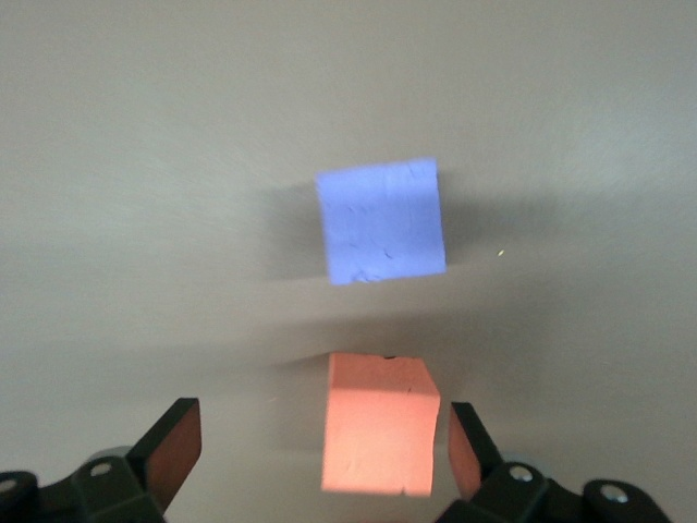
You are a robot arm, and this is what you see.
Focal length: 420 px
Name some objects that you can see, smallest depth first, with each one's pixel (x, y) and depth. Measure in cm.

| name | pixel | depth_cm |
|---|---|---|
| blue block | [380, 221] | 21.9 |
| orange block | [382, 412] | 23.5 |

